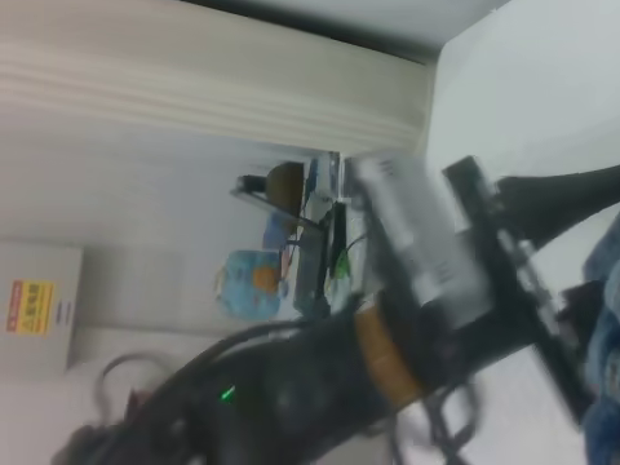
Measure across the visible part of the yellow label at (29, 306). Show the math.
Real span ≈ 18.1 cm
Endpoints: (26, 333), (33, 282)
Apparent span = sqrt((33 - 26)^2 + (333 - 282)^2) = 51 px
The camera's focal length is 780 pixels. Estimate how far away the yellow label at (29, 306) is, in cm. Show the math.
Distance = focal length * real span / apparent span = 780 * 18.1 / 51 = 276.8 cm
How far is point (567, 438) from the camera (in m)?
0.563
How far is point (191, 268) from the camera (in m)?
3.055
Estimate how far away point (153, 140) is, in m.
2.675
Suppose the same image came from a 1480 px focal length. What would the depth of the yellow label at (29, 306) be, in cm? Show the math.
Distance = focal length * real span / apparent span = 1480 * 18.1 / 51 = 525.3 cm
